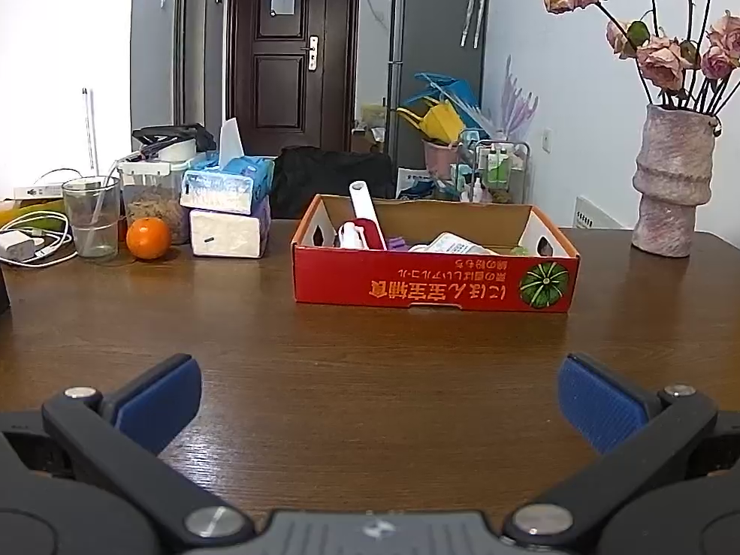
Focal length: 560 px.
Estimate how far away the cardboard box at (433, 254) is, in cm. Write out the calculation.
Real size ≈ 32.5 cm
Edges: (291, 248), (579, 262)
Size in pixels = sqrt((579 - 291)^2 + (262 - 248)^2) = 288 px
Distance = focal length * real size / size in pixels = 560 * 32.5 / 288 = 63.2 cm
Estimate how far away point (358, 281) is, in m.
0.62
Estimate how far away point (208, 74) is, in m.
4.32
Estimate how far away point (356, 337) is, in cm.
56.8
